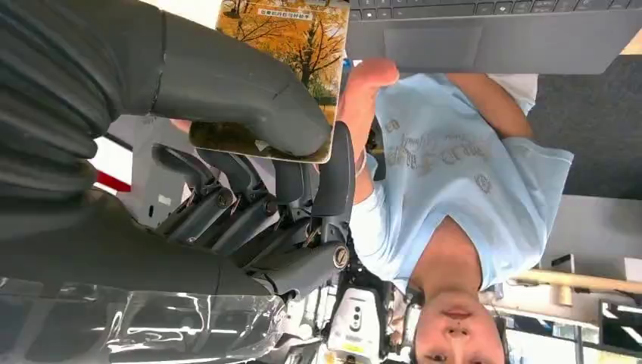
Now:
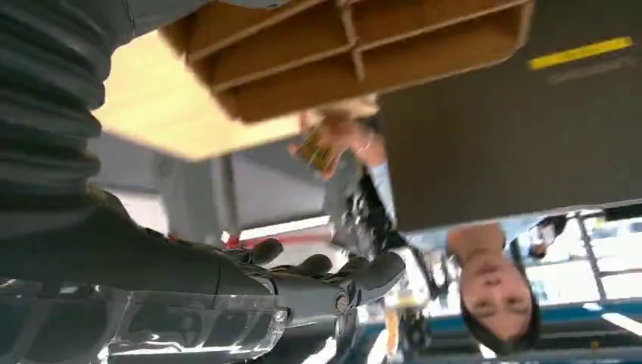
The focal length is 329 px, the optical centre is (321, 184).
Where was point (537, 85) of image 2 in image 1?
out of view
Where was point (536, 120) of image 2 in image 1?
out of view
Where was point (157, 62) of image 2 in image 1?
out of view
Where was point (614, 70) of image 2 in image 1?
out of view
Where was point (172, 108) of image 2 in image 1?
out of view
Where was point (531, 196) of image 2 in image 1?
out of view
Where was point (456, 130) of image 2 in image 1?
out of view
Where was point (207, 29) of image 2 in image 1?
out of view
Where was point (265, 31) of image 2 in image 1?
out of view
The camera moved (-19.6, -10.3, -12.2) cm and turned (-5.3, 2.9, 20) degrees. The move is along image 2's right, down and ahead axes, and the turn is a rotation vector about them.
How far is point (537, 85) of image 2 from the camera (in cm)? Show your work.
Same point in image 1: out of view, so can't triangulate
Depth by eye ≈ 27.4 cm
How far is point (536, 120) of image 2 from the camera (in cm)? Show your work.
Same point in image 1: out of view, so can't triangulate
Depth by eye ≈ 26.0 cm
